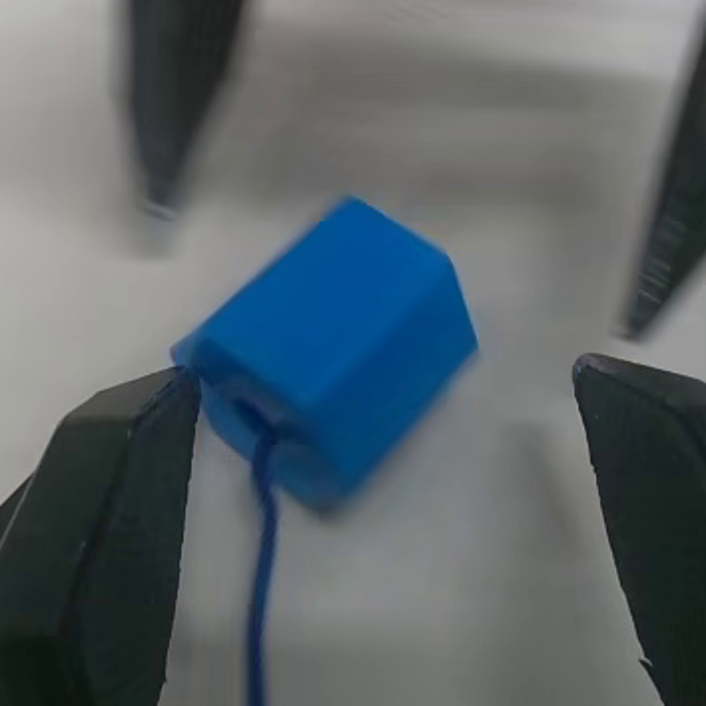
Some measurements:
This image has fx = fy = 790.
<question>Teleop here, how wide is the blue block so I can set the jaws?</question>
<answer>roughly 1.5 in</answer>
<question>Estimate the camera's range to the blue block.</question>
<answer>roughly 3.9 in</answer>
